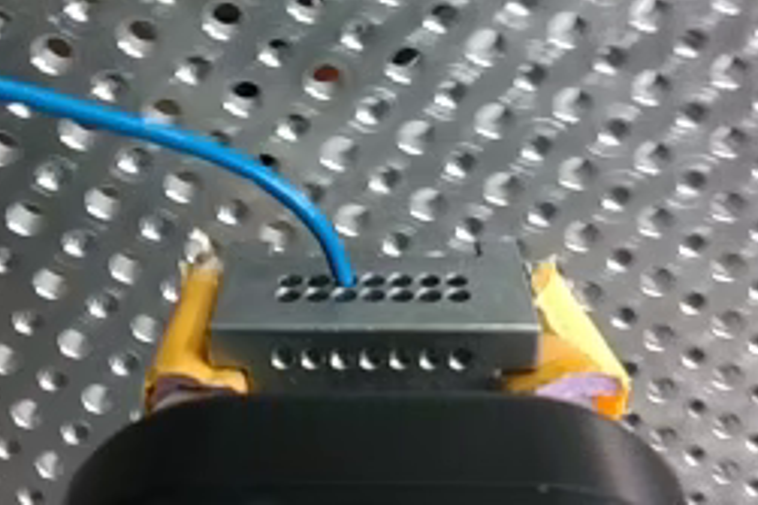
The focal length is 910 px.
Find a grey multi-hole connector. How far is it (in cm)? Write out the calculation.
Pixel: (433, 328)
Edges: (212, 321), (532, 314)
Apparent size = sqrt((532 - 212)^2 + (321 - 314)^2) = 320 px
Actual size ≈ 4.0 cm
Distance = focal length * actual size / apparent size = 910 * 4.0 / 320 = 11.4 cm
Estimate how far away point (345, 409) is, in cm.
8.1
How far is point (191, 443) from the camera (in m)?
0.079
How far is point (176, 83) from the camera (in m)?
0.217
